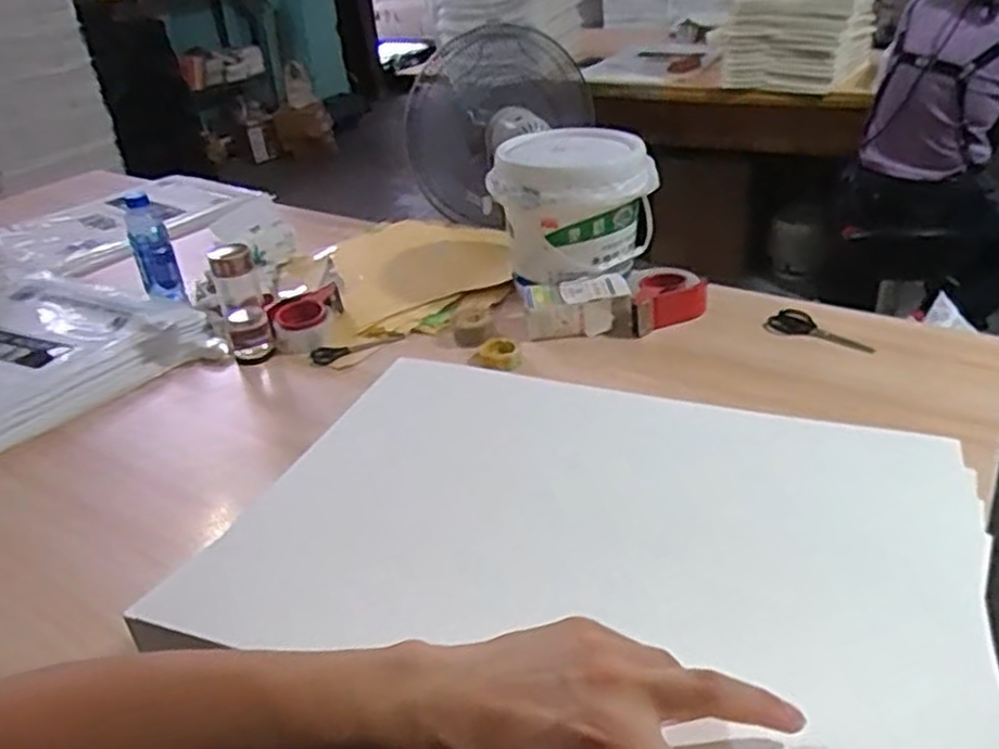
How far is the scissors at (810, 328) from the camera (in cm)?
123.1
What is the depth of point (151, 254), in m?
1.448
